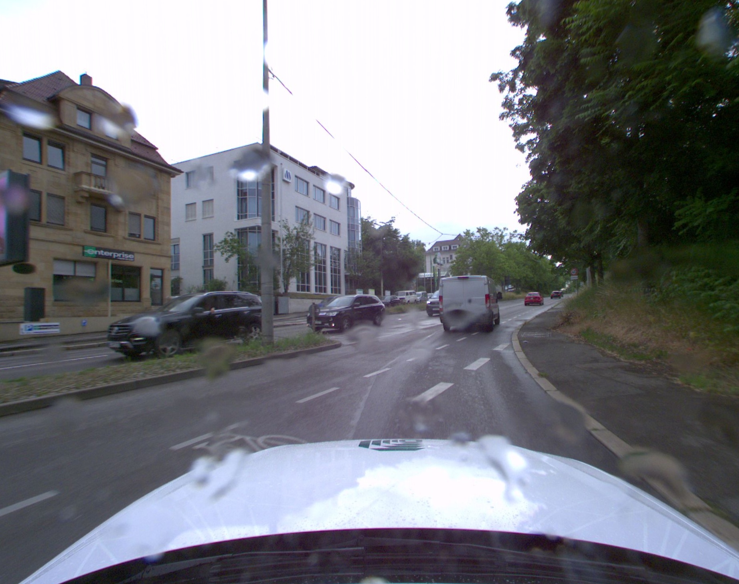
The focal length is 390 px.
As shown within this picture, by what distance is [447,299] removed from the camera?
49.1ft

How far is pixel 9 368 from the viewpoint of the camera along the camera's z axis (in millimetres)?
9782

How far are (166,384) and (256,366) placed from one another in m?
2.14

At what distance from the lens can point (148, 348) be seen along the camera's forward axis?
1002 centimetres

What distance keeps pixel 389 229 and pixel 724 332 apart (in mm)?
61330

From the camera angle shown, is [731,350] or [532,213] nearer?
[731,350]

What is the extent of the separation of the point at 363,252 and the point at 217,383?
47009 mm

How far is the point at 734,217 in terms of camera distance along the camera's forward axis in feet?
27.4

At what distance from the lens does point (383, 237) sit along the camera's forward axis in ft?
215

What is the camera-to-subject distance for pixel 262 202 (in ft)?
36.3

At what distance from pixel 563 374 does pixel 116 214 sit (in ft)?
93.6

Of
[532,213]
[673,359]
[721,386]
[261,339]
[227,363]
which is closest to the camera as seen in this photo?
[721,386]

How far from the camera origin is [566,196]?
39.0 feet

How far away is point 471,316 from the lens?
48.1 ft

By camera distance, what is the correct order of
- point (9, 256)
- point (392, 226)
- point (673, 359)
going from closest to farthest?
point (673, 359)
point (9, 256)
point (392, 226)

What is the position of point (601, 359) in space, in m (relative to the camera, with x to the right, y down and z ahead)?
(4.79, 1.37, 7.81)

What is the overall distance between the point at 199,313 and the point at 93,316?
46.4 ft

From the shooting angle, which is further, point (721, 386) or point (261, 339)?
point (261, 339)

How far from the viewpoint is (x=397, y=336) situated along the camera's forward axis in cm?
1421

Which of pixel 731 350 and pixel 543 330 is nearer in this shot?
pixel 731 350

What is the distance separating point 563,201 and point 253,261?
29.1 metres

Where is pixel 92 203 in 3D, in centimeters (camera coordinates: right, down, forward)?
(-1722, -548, 2505)

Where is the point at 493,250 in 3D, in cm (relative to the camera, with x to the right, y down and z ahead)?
(1792, -591, 5516)
